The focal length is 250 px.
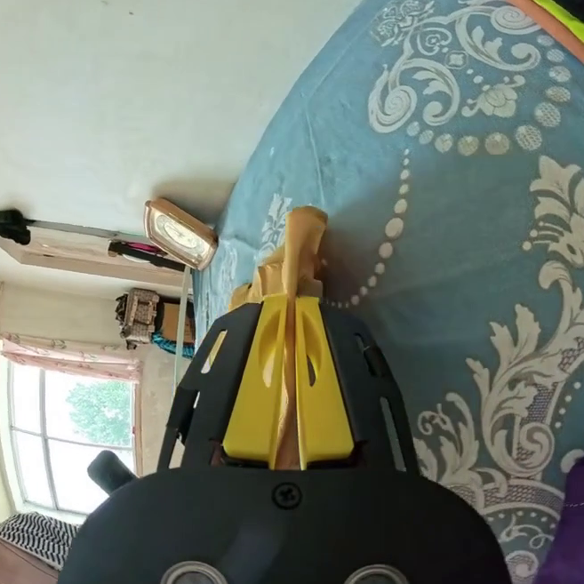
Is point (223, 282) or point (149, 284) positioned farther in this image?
point (149, 284)

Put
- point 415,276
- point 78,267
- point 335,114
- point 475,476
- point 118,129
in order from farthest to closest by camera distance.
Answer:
point 78,267
point 118,129
point 335,114
point 415,276
point 475,476

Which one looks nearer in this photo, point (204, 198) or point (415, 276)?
point (415, 276)

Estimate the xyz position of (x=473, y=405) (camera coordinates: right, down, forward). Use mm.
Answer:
(145, 88, 155)

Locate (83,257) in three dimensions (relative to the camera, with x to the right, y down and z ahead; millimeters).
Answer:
(-2256, -408, 2141)

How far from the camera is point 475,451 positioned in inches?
5.57

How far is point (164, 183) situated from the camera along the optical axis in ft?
3.520

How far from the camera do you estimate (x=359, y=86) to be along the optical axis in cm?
33.9

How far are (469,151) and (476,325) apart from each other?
16.1cm

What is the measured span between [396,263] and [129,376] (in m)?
4.345

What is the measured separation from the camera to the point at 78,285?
2789mm

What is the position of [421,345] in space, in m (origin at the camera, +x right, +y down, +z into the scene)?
(0.122, 0.049, 0.213)

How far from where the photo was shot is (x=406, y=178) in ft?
0.831

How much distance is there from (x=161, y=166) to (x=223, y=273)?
22.44 inches

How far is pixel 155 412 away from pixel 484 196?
15.076 ft

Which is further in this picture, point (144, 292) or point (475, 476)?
point (144, 292)

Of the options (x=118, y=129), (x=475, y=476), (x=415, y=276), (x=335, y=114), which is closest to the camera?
(x=475, y=476)

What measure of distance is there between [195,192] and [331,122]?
0.952 m

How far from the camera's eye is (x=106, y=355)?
3212 millimetres

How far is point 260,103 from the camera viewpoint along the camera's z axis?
68.2 centimetres

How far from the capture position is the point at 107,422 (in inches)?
125.06

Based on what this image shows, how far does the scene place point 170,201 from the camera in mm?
1216

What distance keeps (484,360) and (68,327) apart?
468.4cm
